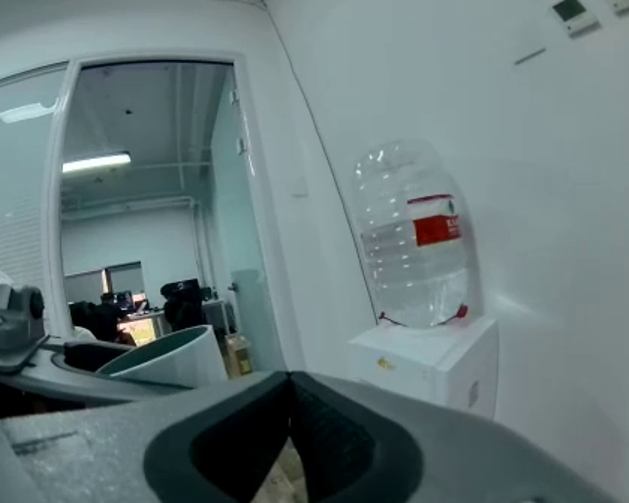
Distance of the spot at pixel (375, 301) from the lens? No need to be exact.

approx. 34 inches

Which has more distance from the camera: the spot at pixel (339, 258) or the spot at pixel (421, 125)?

the spot at pixel (339, 258)

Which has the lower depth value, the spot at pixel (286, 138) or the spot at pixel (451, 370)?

the spot at pixel (451, 370)

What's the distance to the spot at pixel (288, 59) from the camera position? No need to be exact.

approx. 43 inches

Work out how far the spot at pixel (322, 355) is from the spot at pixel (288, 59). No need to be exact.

approx. 65 inches

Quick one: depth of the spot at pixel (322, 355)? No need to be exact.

approx. 41 inches

